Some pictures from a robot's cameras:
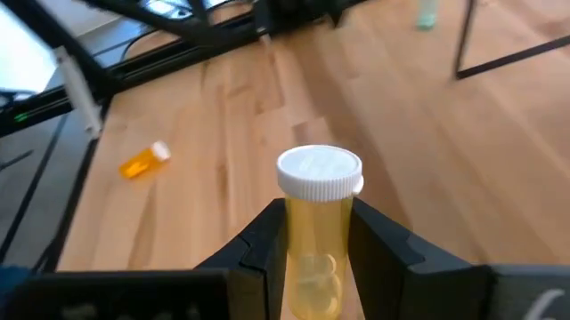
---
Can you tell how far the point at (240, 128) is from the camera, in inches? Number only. 15.2
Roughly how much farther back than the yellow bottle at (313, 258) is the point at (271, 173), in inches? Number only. 9.2
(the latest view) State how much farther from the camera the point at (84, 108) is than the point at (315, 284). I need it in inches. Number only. 14.5
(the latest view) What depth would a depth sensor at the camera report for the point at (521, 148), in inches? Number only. 10.4
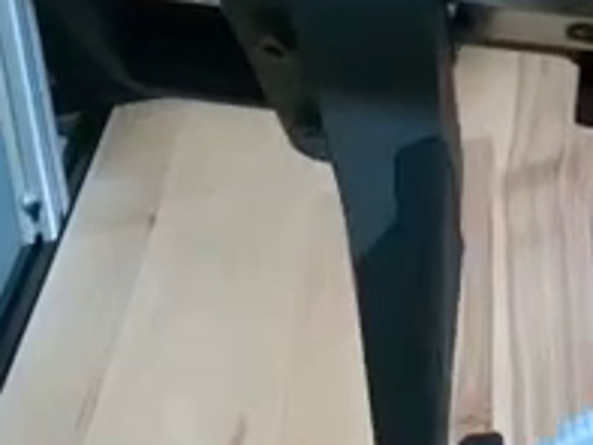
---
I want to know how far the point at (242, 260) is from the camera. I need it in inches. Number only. 18.8
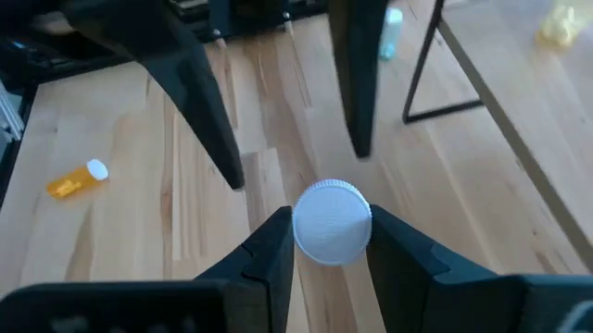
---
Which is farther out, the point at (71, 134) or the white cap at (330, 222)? point at (71, 134)
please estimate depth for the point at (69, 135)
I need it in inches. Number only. 16.4
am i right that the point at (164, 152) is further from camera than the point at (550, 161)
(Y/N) Y
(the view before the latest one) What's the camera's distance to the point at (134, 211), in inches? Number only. 21.0
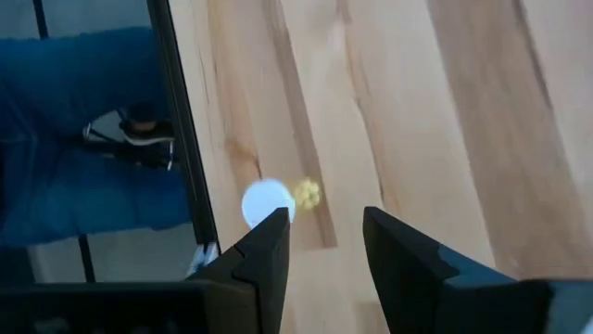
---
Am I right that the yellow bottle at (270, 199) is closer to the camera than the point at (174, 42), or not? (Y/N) Y
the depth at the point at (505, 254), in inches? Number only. 6.7
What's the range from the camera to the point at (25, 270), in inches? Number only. 55.0
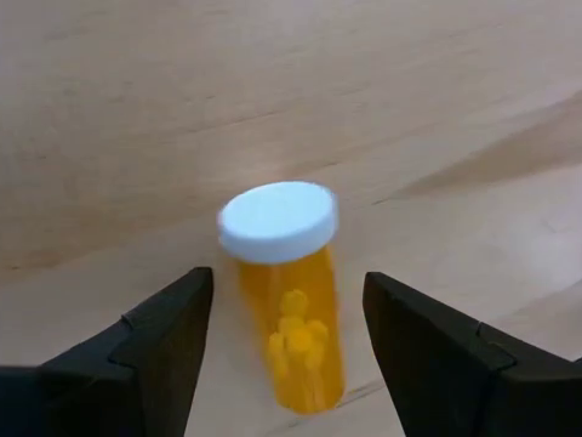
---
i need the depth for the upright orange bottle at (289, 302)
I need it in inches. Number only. 4.2
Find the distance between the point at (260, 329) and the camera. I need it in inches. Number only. 4.5
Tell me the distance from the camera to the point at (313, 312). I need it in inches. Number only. 4.4
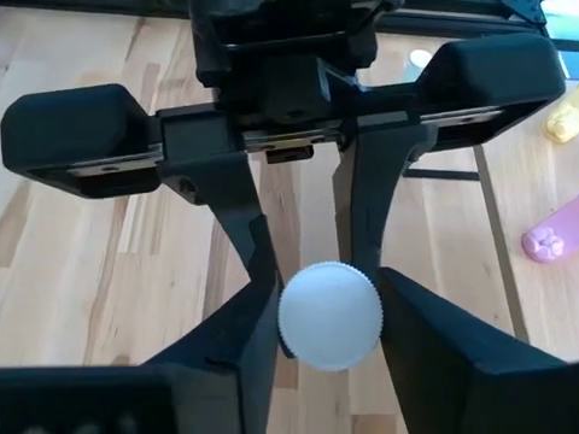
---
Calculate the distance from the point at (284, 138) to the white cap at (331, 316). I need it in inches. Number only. 3.1
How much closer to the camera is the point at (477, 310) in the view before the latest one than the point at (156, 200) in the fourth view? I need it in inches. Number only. 21.0
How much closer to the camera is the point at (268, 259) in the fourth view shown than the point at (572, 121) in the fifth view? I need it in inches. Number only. 2.5
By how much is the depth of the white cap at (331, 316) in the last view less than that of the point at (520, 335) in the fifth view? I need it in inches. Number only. 2.9
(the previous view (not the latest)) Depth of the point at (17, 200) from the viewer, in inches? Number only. 3.2
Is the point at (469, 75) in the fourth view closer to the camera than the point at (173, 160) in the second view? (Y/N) Y
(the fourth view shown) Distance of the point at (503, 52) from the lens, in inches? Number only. 6.5
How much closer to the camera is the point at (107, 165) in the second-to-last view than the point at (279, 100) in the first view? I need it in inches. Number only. 12.2
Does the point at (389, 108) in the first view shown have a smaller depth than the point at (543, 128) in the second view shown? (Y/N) Y
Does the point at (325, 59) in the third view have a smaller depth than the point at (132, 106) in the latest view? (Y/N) N
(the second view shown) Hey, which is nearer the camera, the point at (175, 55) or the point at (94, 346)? point at (175, 55)
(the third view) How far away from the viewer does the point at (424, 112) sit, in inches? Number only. 14.2
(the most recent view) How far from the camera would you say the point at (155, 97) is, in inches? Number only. 17.9
